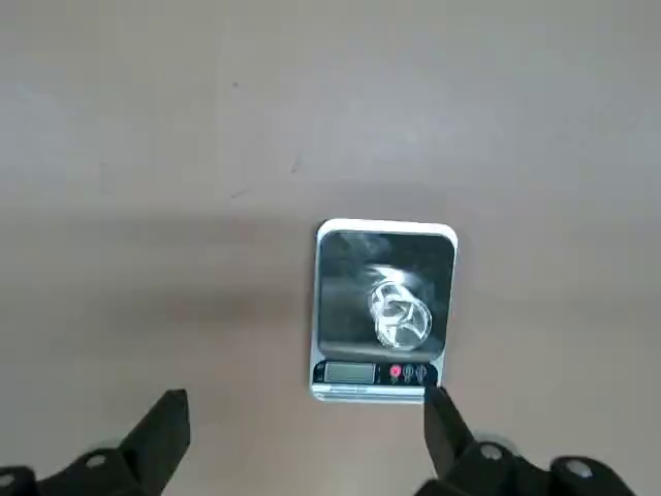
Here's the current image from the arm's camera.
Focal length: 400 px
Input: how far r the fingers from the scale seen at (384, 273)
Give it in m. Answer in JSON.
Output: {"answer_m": 0.26}
